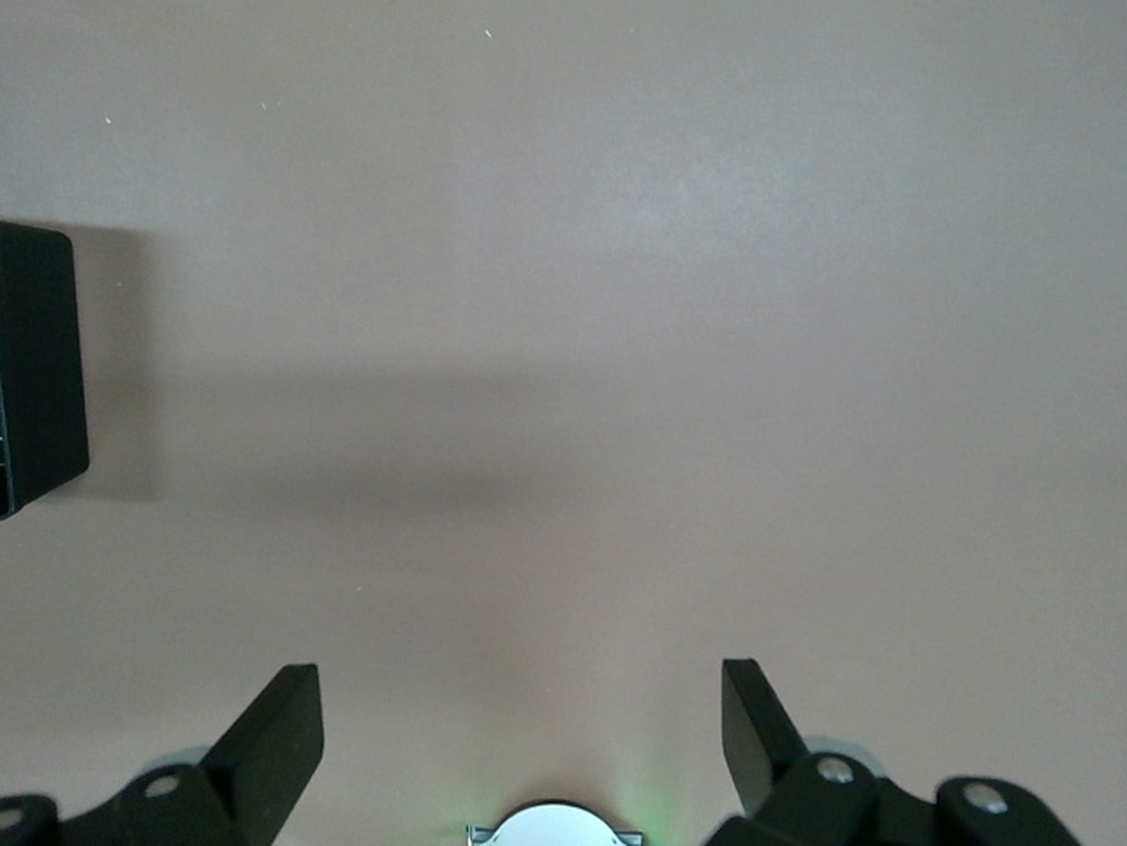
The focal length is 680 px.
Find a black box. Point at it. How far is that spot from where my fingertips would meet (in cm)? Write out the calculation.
Where the fingertips would meet: at (523, 674), depth ≈ 16.4 cm
Black box: at (44, 450), depth ≈ 57.8 cm
Ahead = object depth − fingertip depth = 57.8 − 16.4 = 41.4 cm
Right of the fingertips ≈ -43.7 cm
Down from the fingertips ≈ -3.9 cm
Distance = √(ahead² + right² + down²) = √(41.4² + (-43.7)² + (-3.9)²) = 60.3 cm
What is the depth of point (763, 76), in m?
0.559
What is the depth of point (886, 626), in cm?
66.6
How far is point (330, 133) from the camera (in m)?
0.577
